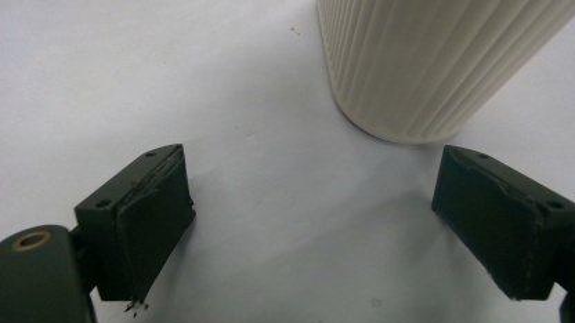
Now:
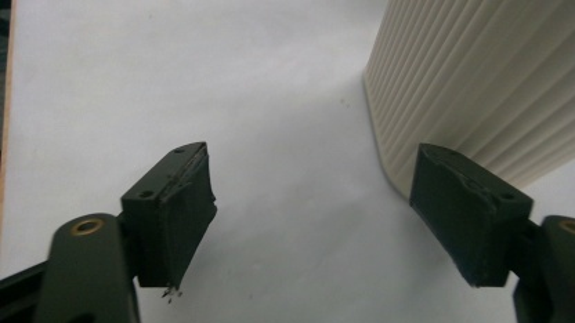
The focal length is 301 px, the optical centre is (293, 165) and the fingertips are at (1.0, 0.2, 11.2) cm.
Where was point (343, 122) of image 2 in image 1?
[292, 51]
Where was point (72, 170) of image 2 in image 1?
out of view
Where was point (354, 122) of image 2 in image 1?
[305, 50]
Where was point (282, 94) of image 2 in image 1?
[225, 26]
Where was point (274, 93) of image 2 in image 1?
[215, 25]
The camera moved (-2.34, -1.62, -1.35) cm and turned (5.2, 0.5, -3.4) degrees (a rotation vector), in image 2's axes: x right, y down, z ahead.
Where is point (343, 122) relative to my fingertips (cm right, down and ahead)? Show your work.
Same point in image 1: (292, 51)
Lens distortion: small
With the camera's turn undone = (292, 51) rotated by (-5.2, -0.5, 3.4) degrees = (295, 81)
Shift in x = 295 - 343 = -48 px
Pixels from centre = 295 - 293 = 2 px
Depth = (focal length · move right - pixels from centre · move ahead) / shift = (301 · (-2.34) - 2 · (-1.35)) / (-48) = (-704.34 - (-2.7)) / (-48) = -701.64 / (-48) = 14.6 cm
Right of the camera = (x - centre x) · depth / focal length = (343 - 293) · 14.6 / 301 = 2.4 cm
Down from the camera = (y - centre y) · depth / focal length = (122 - 165) · 14.6 / 301 = -2.1 cm
From the fingertips = (right, down, depth) - fingertips = (2.4, -2.1, 14.6) - (1.0, 0.2, 11.2) = (1.4, -2.3, 3.4) cm
Between the fingers? no
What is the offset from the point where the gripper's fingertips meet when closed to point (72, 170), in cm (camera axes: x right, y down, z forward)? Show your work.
Same point in image 1: out of view, so can't triangulate
Depth ≈ 13.2 cm
Right of the camera = (x - centre x) · depth / focal length = (72 - 293) · 13.2 / 301 = -9.7 cm
Down from the camera = (y - centre y) · depth / focal length = (170 - 165) · 13.2 / 301 = 0.2 cm
From the fingertips = (right, down, depth) - fingertips = (-9.7, 0.2, 13.2) - (1.0, 0.2, 11.2) = (-10.7, 0.0, 2.0) cm
Between the fingers? no
